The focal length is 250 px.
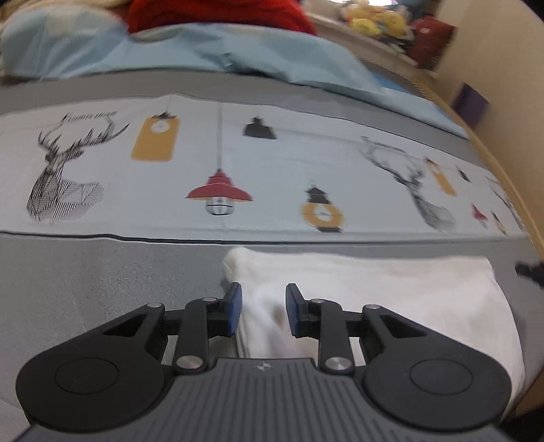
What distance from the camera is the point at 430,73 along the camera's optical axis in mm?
1069

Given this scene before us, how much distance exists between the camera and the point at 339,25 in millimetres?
911

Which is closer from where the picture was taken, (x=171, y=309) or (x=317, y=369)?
(x=317, y=369)

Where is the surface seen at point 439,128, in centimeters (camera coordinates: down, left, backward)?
(-38.4, -66.2, -74.7)

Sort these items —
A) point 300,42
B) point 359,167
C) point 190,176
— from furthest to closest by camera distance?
1. point 300,42
2. point 359,167
3. point 190,176

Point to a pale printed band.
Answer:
[217, 169]

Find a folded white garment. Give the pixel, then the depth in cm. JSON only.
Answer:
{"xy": [390, 292], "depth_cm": 26.4}

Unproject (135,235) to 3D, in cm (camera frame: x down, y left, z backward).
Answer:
(0.7, 13.9, -24.4)

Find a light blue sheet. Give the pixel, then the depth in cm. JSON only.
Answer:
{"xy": [211, 51], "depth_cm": 50.9}

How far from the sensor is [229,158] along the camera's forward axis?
34.8 centimetres

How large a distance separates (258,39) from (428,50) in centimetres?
116.1

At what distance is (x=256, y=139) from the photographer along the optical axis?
391 millimetres

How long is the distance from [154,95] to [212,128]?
0.17 m

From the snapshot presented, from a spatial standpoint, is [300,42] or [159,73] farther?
[300,42]

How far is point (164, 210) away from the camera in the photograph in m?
0.27

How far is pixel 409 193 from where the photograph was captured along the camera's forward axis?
41.6 centimetres

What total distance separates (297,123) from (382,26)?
117.9 centimetres

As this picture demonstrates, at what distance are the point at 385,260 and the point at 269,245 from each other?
0.506 feet

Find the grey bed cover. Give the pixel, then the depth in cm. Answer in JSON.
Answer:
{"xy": [101, 282], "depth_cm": 20.5}

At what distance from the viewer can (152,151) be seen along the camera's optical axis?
321 millimetres

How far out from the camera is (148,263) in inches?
9.11
